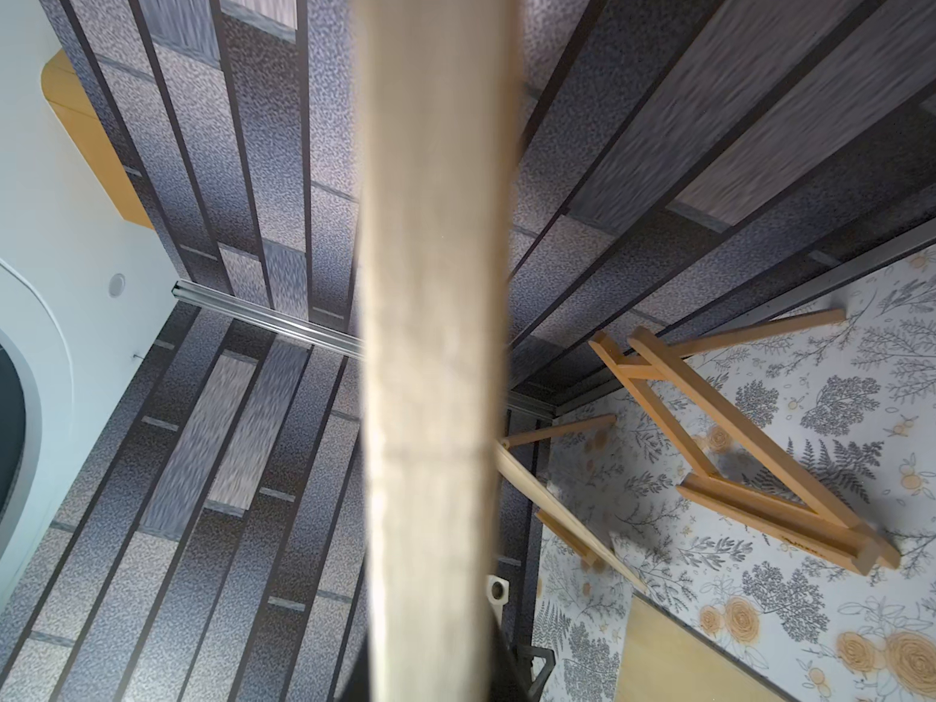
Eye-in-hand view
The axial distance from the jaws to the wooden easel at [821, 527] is 8 inches.
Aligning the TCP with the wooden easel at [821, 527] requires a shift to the right.
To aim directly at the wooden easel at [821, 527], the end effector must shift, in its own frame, down.
